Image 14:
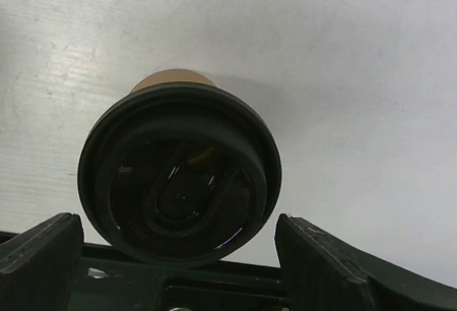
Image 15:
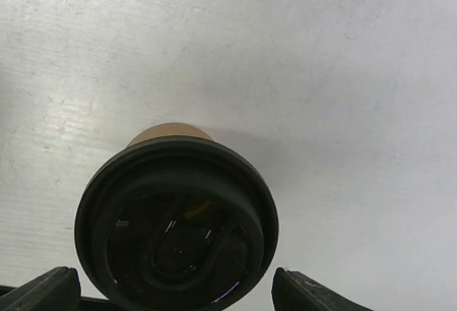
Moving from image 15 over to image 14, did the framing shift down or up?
Down
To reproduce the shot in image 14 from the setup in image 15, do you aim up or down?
Down
